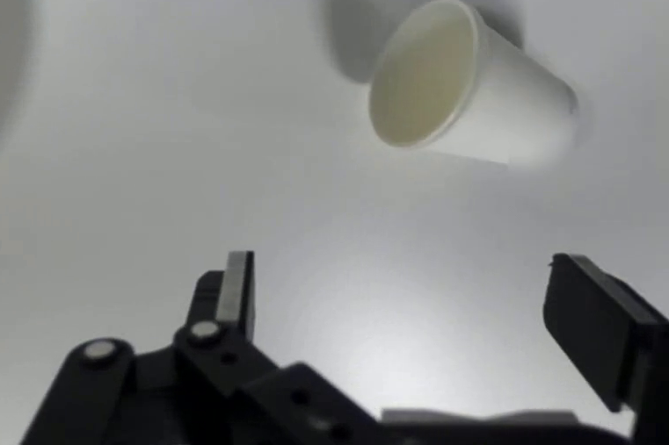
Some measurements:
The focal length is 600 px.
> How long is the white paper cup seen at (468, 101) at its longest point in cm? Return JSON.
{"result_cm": 11.2}
